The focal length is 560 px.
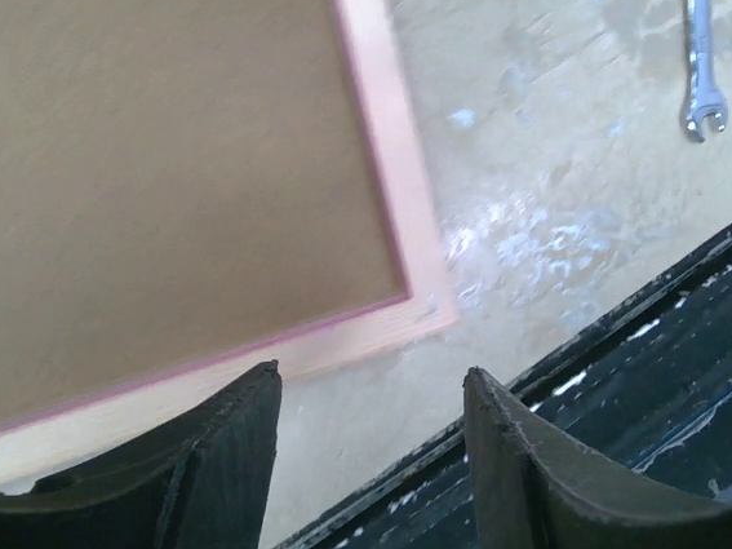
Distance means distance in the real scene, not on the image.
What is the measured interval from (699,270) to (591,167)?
0.082 metres

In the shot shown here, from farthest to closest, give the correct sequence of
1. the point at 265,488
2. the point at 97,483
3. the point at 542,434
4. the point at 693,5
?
the point at 693,5 → the point at 265,488 → the point at 542,434 → the point at 97,483

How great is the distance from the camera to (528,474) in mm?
78

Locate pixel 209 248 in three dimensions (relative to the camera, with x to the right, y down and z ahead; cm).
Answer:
(-5.2, -0.8, 18.8)

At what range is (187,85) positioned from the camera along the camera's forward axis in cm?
17.9

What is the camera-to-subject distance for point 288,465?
219mm

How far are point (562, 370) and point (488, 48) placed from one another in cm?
14.2

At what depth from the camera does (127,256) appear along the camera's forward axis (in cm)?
18.2

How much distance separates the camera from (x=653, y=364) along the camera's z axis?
258 millimetres

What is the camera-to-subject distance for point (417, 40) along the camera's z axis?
0.666 feet

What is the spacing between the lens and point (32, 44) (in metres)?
0.167

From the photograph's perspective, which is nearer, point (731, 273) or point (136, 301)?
point (136, 301)

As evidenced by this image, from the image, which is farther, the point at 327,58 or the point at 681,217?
the point at 681,217

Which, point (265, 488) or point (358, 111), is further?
point (358, 111)

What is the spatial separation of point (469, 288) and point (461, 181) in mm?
43

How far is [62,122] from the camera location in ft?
0.563

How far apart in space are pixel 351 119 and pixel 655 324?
0.570 feet

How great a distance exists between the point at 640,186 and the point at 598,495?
20.5cm

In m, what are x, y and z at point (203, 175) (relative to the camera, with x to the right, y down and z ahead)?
(-0.052, -0.032, 0.184)

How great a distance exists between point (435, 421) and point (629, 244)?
0.381ft

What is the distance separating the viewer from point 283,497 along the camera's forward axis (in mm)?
220

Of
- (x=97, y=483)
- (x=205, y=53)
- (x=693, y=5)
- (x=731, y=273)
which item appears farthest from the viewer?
(x=731, y=273)

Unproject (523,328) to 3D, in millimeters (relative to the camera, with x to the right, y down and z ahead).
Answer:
(68, 23, 234)
